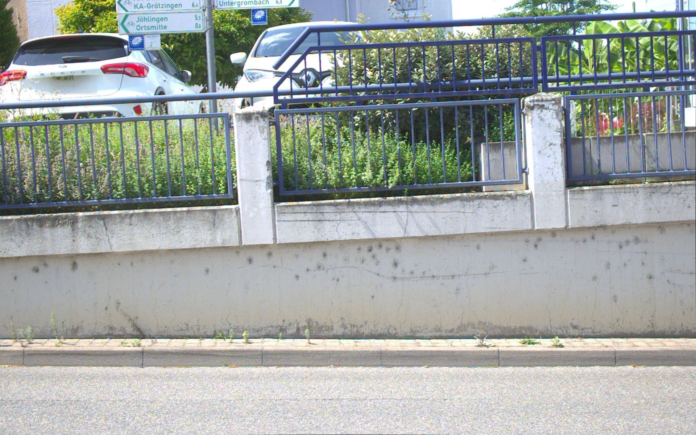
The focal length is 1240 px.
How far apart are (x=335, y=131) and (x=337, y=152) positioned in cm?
57

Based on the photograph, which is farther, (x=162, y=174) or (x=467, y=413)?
(x=162, y=174)

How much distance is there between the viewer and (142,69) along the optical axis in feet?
44.2

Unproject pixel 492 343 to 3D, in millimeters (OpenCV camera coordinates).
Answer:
(1262, 1112, 10668)

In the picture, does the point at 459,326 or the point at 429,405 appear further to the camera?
the point at 459,326

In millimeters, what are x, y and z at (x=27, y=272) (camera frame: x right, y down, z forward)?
(-2778, 512, 10855)

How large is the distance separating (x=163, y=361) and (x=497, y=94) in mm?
3834

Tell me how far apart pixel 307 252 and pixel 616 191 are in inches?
108

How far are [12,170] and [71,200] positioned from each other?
1.99 ft

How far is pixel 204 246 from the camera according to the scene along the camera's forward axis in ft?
35.3

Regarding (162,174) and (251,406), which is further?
(162,174)

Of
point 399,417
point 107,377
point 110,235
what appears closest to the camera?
point 399,417

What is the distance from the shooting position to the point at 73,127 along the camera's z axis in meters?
10.9

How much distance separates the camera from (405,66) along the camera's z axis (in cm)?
1116

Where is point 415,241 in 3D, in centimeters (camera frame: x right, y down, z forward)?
(61, 25, 1081)

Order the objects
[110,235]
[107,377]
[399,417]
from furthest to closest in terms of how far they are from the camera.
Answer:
[110,235], [107,377], [399,417]

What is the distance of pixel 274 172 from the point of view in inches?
422

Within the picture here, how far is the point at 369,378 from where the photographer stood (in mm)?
9959

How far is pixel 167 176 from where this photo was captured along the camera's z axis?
36.3 ft

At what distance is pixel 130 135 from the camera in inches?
473

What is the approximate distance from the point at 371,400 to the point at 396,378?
3.63 ft

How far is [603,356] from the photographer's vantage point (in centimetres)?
1054

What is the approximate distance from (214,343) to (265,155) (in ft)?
5.51
